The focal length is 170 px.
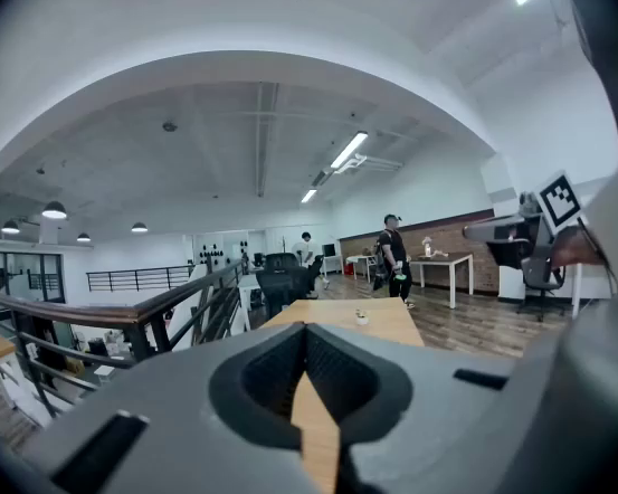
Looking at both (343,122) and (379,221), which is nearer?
(343,122)

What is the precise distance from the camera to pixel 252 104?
6.728ft

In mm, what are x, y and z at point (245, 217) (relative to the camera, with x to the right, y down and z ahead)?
(-1973, -911, 4948)

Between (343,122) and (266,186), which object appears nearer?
(343,122)

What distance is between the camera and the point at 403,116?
2.28m

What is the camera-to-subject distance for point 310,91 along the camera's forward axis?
1.92 m

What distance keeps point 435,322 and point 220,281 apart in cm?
282.0

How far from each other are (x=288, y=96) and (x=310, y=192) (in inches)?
115.74

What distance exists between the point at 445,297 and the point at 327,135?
385.9cm

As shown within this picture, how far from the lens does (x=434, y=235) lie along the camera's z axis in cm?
292.5

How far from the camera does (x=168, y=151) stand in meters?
2.58

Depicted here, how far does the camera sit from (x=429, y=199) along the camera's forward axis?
9.493 ft

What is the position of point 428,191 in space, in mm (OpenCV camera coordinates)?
(2421, -1092, 2885)

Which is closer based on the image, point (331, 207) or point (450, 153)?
point (450, 153)

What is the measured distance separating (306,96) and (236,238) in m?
4.20

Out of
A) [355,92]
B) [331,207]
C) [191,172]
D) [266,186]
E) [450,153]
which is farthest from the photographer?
[331,207]

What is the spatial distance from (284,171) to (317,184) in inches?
42.27

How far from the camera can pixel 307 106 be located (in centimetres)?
223.7

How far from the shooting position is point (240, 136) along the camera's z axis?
2.77 m

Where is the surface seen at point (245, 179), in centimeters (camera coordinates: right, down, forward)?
(-188.1, -199.3, 454.5)

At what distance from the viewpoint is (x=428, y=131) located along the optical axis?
8.373ft

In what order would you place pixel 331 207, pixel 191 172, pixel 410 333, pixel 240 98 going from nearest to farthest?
1. pixel 410 333
2. pixel 240 98
3. pixel 191 172
4. pixel 331 207

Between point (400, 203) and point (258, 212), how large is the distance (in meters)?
4.03
